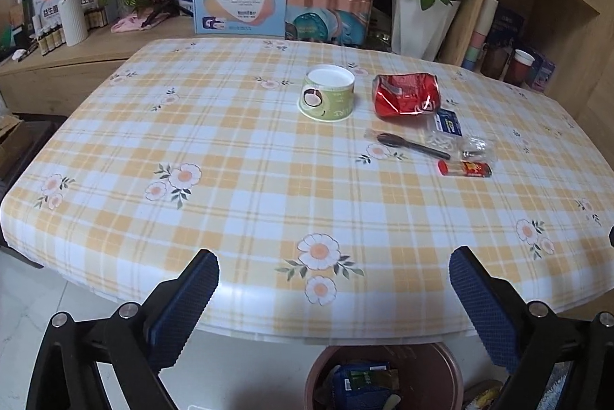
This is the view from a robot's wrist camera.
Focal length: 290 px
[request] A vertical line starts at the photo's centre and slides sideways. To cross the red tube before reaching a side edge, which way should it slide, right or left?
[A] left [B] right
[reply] B
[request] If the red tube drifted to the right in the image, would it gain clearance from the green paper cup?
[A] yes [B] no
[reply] A
